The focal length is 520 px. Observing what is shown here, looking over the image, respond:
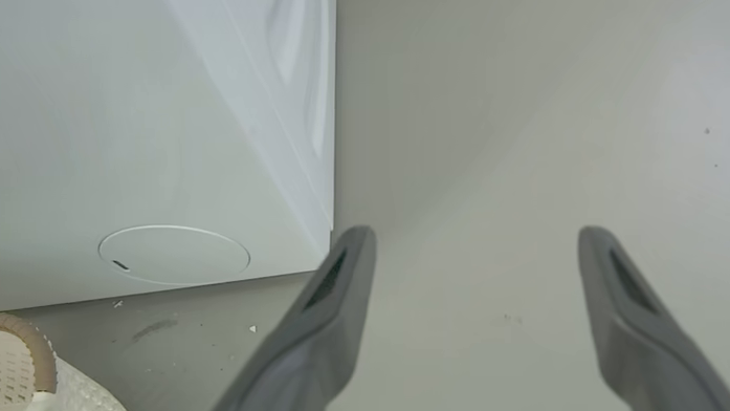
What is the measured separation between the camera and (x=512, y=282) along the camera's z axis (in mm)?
503

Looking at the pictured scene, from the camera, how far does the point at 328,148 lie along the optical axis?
60.9 cm

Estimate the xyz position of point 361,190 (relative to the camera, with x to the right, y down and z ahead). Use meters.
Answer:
(-0.003, -0.018, 0.606)

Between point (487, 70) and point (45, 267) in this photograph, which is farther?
point (487, 70)

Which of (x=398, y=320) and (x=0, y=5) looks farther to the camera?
(x=398, y=320)

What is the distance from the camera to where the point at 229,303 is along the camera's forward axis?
55.4 centimetres

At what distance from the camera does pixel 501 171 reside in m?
0.580

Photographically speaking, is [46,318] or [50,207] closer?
[50,207]

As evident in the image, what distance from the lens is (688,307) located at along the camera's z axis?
17.55 inches

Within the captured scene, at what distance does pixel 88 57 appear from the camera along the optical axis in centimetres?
30.1

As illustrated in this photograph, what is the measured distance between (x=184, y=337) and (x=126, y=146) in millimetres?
249

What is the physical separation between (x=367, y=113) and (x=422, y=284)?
253 mm

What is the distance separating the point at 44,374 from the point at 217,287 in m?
0.205

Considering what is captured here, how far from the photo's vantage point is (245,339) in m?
0.528

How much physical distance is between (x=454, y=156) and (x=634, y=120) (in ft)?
0.742

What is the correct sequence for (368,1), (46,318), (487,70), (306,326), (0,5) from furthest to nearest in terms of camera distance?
(368,1)
(487,70)
(46,318)
(0,5)
(306,326)

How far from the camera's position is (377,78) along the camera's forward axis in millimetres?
707

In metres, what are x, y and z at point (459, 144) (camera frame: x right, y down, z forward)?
(0.113, -0.075, 0.615)

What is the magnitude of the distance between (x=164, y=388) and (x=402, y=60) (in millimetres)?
483

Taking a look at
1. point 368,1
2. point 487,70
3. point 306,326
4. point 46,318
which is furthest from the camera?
point 368,1

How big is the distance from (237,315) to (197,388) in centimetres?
7.5

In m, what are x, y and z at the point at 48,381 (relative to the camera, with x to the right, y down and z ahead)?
(-0.201, 0.113, 0.367)

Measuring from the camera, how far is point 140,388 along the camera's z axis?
0.523 metres
